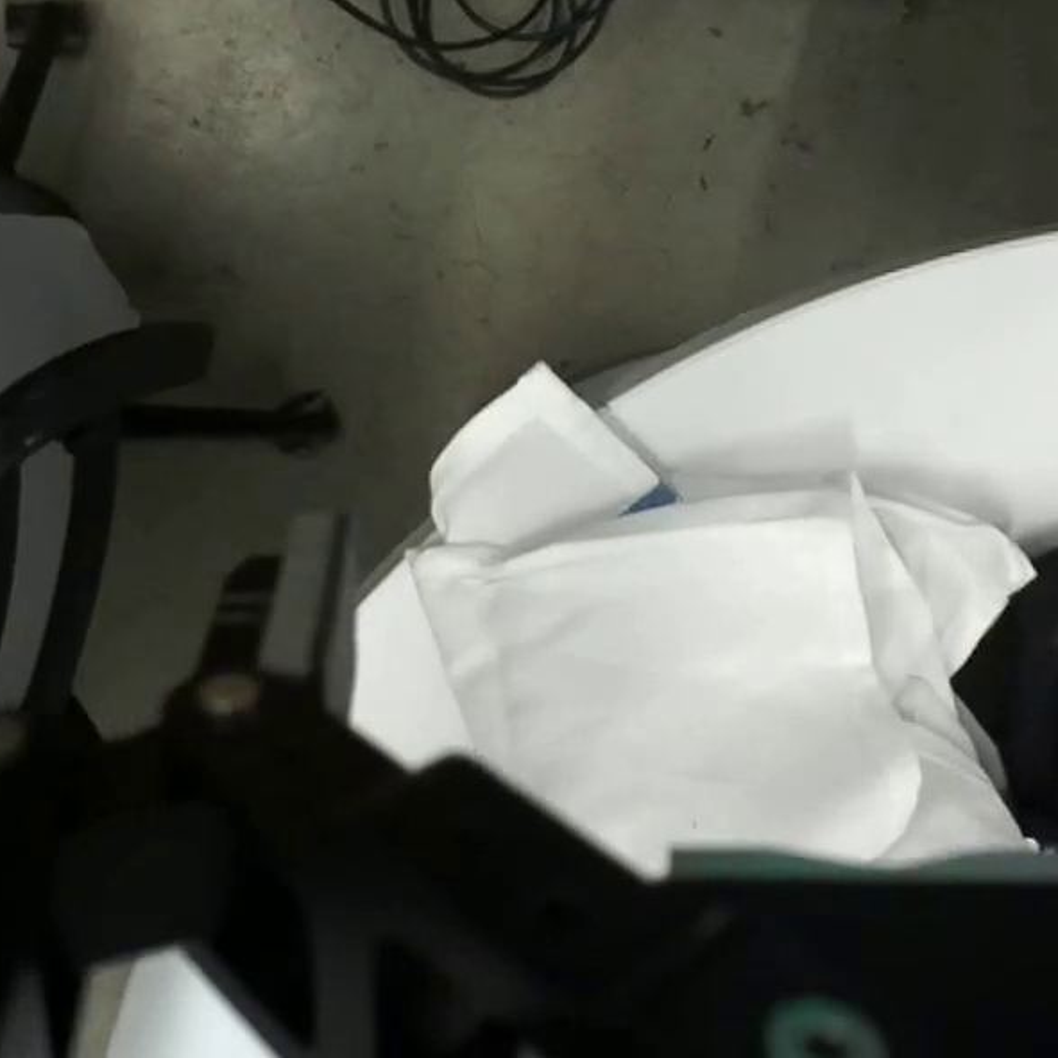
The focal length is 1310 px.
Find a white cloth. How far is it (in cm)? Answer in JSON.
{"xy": [702, 648], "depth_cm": 47.7}
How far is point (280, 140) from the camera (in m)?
1.324
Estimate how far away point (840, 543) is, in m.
0.481
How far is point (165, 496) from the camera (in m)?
1.382
